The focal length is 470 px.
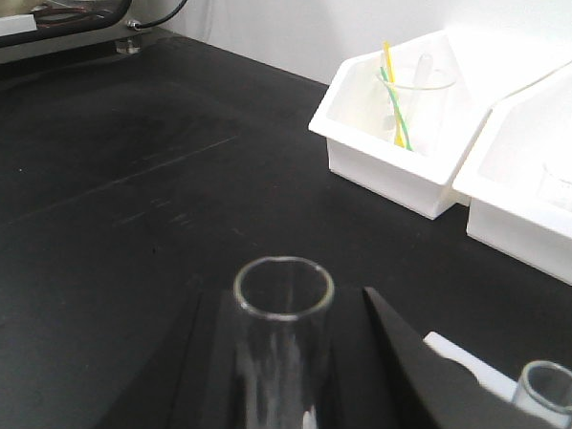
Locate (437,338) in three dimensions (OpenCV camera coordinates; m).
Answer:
(0.112, 0.092, 0.358)

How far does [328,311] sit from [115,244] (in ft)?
1.282

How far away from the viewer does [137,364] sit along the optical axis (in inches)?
13.12

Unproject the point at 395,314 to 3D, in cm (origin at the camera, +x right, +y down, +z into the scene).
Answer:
(2.2, 2.0, 9.8)

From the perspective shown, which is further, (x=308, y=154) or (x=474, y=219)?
(x=308, y=154)

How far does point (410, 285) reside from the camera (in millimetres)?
409

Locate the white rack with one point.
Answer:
[463,363]

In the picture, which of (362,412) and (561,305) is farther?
(561,305)

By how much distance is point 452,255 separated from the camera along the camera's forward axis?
1.456 feet

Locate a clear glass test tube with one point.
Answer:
(281, 355)

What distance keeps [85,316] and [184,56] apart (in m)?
0.727

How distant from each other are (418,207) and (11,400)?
0.370 meters

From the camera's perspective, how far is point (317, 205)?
0.511m

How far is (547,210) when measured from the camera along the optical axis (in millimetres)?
364

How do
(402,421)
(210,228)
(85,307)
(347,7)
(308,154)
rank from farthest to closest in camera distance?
1. (347,7)
2. (308,154)
3. (210,228)
4. (85,307)
5. (402,421)

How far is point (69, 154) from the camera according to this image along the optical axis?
0.595m

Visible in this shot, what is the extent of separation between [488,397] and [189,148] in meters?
0.583

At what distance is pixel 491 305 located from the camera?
39.2cm

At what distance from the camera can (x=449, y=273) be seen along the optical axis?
0.423m
